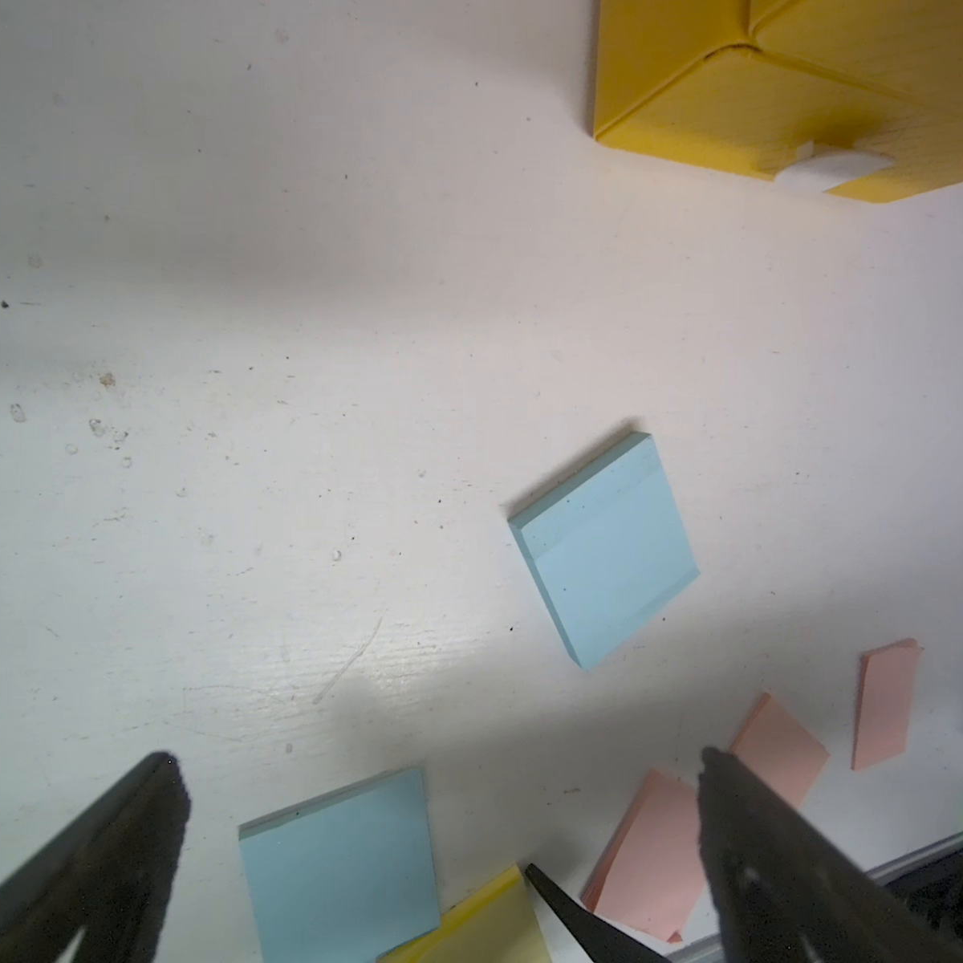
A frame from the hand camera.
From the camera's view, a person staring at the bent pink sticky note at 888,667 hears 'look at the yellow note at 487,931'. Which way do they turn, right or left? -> left
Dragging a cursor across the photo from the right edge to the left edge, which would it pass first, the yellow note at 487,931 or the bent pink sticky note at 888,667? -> the bent pink sticky note
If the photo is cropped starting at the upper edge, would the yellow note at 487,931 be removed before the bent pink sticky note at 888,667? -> no
